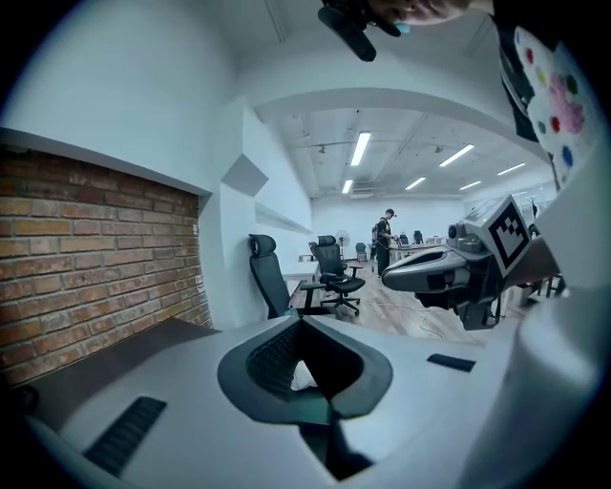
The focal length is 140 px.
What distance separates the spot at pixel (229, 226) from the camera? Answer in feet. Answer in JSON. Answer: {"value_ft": 2.8}
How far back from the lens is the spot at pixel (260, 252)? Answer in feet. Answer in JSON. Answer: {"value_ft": 3.2}
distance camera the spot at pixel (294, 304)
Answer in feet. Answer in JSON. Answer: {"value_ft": 8.1}
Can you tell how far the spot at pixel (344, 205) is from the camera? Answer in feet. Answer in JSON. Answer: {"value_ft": 16.8}
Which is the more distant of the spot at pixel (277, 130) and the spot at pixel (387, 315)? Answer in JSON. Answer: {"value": "spot at pixel (277, 130)"}
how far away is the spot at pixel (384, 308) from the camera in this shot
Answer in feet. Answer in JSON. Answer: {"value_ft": 6.3}
